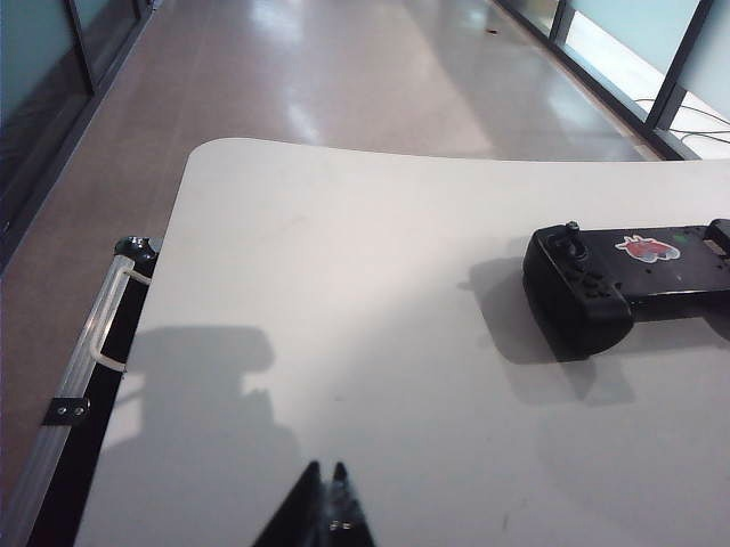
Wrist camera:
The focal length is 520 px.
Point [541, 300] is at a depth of 0.39m.
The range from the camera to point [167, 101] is 2.31m.
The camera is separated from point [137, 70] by 2.54m.
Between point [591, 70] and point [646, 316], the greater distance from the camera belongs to point [591, 70].
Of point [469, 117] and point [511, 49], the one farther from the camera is point [511, 49].
